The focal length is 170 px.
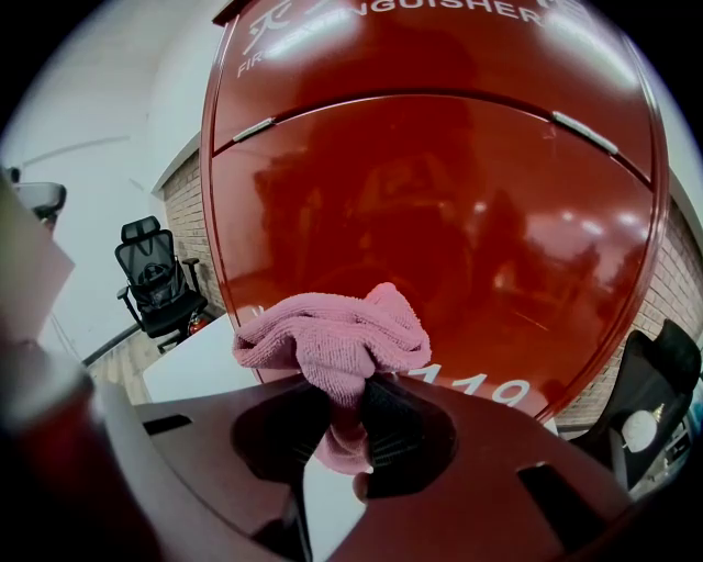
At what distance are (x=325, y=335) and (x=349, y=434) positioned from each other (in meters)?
0.080

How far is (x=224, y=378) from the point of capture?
0.874ft

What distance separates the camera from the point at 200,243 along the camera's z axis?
0.966 meters

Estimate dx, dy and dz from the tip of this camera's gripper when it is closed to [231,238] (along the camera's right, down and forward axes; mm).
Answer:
(-83, -91, 2)

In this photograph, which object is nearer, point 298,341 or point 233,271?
point 298,341

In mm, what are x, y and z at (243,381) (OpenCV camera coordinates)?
(-208, 182, 269)

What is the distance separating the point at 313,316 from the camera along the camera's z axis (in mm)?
81

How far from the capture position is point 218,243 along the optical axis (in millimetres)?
117

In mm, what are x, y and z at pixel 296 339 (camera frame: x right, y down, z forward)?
(-26, 25, 78)

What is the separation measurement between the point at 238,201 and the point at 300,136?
0.198 ft

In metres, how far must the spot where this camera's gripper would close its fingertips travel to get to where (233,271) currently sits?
0.114

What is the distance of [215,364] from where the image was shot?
0.943ft

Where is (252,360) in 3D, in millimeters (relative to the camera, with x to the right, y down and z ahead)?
(-53, 39, 79)

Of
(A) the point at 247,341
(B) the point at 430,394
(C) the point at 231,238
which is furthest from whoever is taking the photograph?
(C) the point at 231,238

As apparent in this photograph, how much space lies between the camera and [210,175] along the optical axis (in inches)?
3.66

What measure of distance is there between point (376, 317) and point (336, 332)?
20mm

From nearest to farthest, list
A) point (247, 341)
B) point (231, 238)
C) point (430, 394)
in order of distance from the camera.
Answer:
point (430, 394), point (247, 341), point (231, 238)

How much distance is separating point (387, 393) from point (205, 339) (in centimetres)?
47.1

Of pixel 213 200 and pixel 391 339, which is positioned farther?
pixel 213 200

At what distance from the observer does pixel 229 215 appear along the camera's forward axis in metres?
0.101

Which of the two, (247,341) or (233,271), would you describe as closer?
(247,341)

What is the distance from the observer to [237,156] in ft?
0.257

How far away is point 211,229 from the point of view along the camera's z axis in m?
0.115

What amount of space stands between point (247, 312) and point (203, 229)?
1243mm

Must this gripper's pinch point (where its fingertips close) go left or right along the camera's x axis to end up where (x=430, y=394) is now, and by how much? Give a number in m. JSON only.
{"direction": "right", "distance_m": 0.044}
